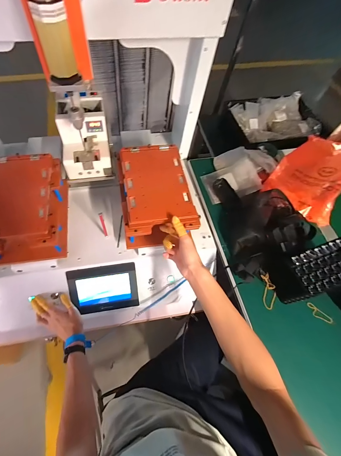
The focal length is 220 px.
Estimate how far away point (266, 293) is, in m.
0.600
